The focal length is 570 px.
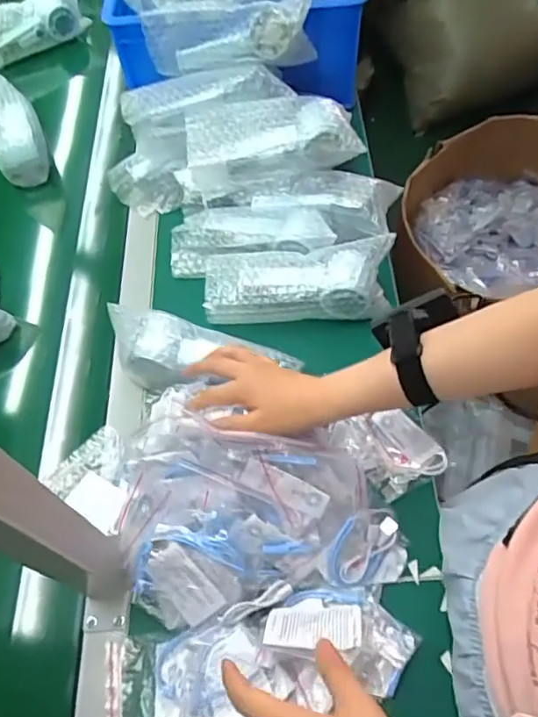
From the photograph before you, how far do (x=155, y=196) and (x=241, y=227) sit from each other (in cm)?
15.5

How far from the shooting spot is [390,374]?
1.532 ft

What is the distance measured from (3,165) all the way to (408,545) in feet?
2.362

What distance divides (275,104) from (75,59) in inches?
22.42

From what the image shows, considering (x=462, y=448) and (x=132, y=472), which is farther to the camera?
(x=462, y=448)

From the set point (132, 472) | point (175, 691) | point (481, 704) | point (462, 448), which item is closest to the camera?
point (481, 704)

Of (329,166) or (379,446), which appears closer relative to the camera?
(379,446)

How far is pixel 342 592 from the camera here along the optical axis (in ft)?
1.656

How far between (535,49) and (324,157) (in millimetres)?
1654

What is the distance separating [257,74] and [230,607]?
0.599 meters

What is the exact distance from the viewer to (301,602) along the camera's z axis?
0.499m

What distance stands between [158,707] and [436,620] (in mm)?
251

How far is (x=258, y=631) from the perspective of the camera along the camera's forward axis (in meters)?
0.487

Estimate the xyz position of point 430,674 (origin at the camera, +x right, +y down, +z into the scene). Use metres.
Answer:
(0.138, 0.270, 0.487)

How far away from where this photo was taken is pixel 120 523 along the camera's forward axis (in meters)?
0.535

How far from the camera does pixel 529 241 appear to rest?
133.5cm

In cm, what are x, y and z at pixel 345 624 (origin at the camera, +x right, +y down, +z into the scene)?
(6.3, 22.0, 47.0)

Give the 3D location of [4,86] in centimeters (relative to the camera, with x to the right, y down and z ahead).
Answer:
(-39.4, -40.5, 85.8)

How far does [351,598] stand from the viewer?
1.639ft

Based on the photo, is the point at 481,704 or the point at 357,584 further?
the point at 357,584

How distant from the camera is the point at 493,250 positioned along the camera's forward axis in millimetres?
1339

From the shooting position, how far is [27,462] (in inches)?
43.41

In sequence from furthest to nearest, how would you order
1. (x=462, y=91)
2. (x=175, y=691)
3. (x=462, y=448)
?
(x=462, y=91) → (x=462, y=448) → (x=175, y=691)
